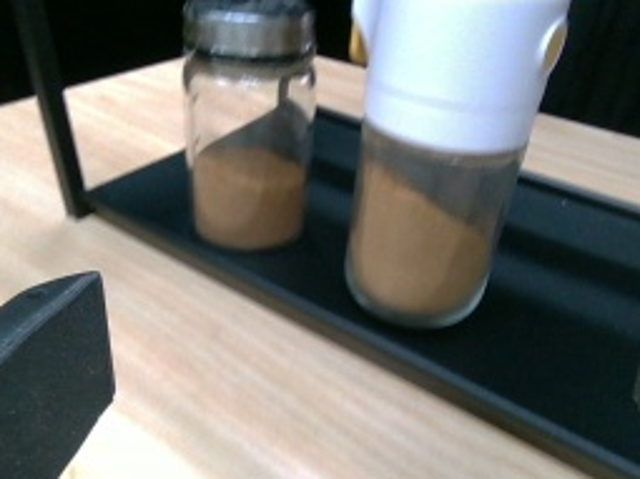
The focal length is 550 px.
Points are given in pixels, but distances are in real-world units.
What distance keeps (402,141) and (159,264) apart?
0.142m

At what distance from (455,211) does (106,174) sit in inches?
9.36

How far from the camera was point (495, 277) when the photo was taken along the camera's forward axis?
0.808 ft

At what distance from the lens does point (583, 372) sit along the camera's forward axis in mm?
199

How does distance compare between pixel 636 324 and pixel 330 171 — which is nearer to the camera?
pixel 636 324

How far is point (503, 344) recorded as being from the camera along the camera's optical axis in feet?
0.690

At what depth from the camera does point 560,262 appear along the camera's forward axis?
0.259m

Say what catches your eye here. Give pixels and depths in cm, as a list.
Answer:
- metal lid [247, 28]: 20.4 cm
- white lid [445, 141]: 16.6 cm

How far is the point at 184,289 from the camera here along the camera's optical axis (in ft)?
0.806

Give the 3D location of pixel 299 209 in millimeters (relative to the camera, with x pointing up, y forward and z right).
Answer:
(14, 256, -9)

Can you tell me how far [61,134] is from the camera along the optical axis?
268mm

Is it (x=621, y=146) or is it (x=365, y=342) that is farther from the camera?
(x=621, y=146)

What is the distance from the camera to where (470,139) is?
0.541ft

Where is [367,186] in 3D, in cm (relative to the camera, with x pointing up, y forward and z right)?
(1.8, 19.1, 1.7)

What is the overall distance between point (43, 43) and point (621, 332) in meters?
0.277

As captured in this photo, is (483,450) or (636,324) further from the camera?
(636,324)

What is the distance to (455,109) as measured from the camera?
0.160 m

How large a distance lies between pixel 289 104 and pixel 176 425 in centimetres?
12.9
